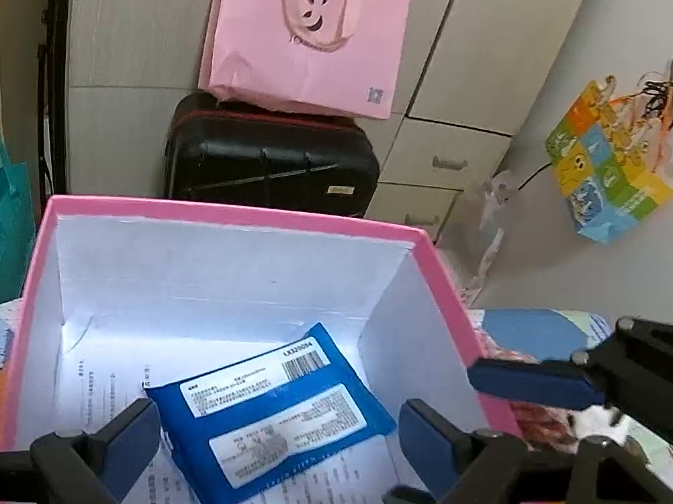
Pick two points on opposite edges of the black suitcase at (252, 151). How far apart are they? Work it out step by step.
Actual span: about 36.0 cm
Endpoints: (167, 143), (378, 164)
Span in pixels = sqrt((378 - 167)^2 + (164 - 143)^2) = 212 px
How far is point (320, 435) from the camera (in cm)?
27.5
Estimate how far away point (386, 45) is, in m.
0.75
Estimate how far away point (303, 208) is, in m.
0.85
